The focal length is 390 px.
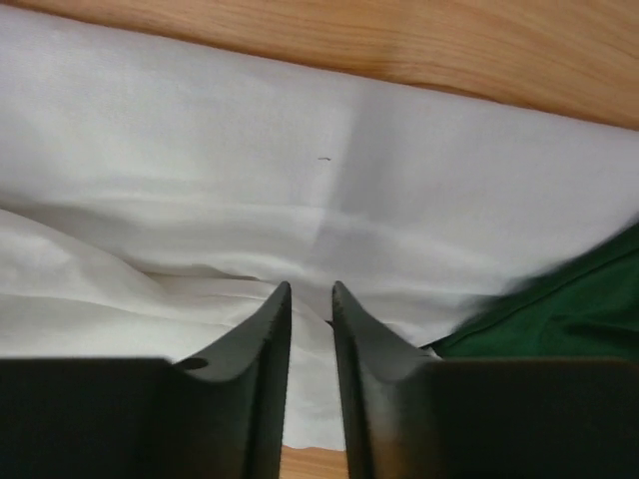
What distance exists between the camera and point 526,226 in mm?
167

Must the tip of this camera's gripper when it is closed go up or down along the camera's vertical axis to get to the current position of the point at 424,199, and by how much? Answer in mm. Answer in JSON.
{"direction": "up", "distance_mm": 36}

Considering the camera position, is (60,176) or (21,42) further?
(60,176)

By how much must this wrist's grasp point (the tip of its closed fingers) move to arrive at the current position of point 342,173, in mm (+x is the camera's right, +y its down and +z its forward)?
(12, -45, 1)

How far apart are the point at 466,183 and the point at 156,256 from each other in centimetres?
14.1

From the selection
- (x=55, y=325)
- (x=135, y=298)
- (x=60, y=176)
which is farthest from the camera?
(x=55, y=325)

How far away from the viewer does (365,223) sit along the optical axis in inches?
6.43

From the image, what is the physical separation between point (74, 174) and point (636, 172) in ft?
0.748

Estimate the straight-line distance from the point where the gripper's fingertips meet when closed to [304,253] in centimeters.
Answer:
3.0

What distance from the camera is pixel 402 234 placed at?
0.543ft

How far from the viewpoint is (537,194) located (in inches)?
6.23

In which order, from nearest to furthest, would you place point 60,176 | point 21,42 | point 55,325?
point 21,42, point 60,176, point 55,325

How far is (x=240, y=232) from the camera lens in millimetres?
173

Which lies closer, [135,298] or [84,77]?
[84,77]

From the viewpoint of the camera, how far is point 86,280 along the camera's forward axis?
18.2 cm

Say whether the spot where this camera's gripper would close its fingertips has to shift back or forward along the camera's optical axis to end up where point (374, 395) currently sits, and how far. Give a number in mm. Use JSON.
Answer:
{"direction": "back", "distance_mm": 94}

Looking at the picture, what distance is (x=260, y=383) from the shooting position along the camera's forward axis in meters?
0.072

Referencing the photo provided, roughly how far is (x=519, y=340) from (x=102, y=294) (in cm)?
20.3

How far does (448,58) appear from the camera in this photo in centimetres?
13.3

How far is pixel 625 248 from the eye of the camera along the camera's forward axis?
159 millimetres

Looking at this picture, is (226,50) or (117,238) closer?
(226,50)

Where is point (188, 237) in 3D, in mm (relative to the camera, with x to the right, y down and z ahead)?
(-58, 0, 177)

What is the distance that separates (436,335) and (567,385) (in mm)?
170

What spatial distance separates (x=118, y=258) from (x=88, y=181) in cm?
4.1

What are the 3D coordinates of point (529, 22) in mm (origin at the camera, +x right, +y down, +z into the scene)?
(70, -71, 125)

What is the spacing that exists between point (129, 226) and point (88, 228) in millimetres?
22

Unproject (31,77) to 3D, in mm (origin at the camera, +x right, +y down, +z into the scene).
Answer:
(-103, -58, 138)
